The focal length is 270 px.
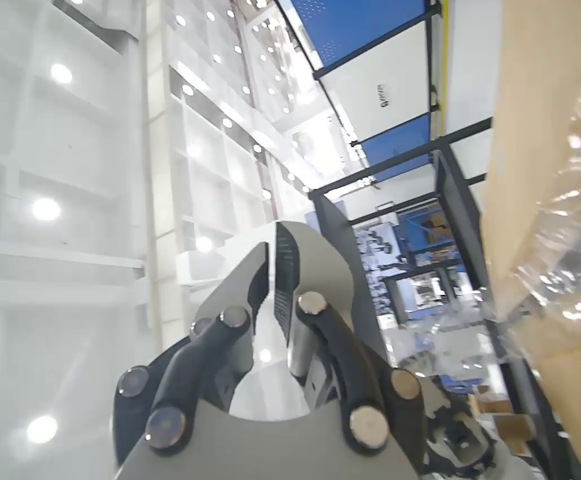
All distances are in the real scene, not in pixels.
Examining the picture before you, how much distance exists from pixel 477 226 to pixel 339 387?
2.172 ft

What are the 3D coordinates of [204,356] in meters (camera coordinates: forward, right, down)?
(0.078, -0.025, 0.034)

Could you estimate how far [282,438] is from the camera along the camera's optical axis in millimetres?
64

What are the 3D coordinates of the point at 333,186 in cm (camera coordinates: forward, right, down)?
(77.7, 11.3, -13.6)

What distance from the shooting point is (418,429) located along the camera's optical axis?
70 millimetres

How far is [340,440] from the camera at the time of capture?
6.4 cm

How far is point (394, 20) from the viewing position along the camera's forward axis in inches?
82.31

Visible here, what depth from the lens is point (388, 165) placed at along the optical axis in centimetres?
72.6

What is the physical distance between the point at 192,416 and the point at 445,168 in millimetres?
740

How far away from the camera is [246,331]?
0.087 metres

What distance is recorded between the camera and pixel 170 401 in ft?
0.217

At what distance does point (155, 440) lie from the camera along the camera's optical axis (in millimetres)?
58

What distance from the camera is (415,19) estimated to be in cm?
211.0

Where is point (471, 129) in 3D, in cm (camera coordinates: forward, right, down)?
(64.4, 42.6, -25.4)
